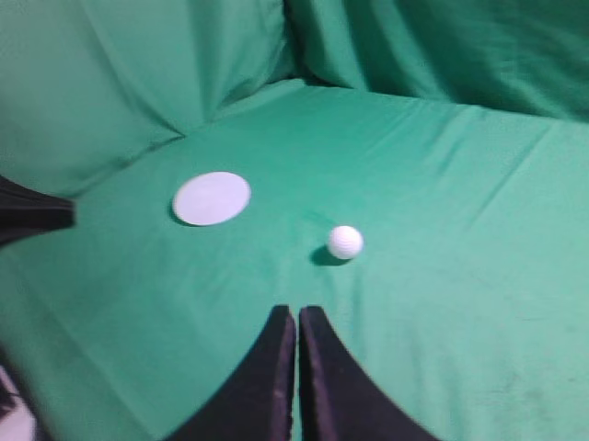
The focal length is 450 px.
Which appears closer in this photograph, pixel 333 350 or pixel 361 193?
pixel 333 350

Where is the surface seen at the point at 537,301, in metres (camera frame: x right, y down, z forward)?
(0.236, 0.096, 0.447)

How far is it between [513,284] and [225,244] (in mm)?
359

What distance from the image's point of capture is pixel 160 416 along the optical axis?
1.422ft

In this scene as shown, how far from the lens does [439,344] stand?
434 millimetres

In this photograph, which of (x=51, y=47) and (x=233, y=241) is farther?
(x=51, y=47)

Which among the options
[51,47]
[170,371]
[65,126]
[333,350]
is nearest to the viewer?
[333,350]

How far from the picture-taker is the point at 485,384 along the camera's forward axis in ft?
1.294

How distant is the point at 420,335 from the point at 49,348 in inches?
16.68

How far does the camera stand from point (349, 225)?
1.975 feet

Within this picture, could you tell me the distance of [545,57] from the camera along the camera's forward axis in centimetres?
68.9

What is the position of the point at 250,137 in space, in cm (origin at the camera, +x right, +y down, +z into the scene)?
(-8.9, -13.0, 87.8)

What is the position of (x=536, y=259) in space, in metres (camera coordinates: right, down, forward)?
(0.257, 0.059, 0.488)

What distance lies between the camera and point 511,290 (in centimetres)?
46.4

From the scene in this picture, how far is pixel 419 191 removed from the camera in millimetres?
627

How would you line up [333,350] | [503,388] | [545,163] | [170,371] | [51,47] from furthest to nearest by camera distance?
[51,47] > [545,163] > [170,371] > [503,388] > [333,350]

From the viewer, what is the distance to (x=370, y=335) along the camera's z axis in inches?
18.05

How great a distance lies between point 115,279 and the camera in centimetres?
61.4

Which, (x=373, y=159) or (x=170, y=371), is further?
(x=373, y=159)

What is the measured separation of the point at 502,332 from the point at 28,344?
1.741ft

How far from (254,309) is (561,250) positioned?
34.2 centimetres

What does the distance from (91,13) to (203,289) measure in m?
0.483

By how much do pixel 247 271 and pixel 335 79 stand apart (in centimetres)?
55.4
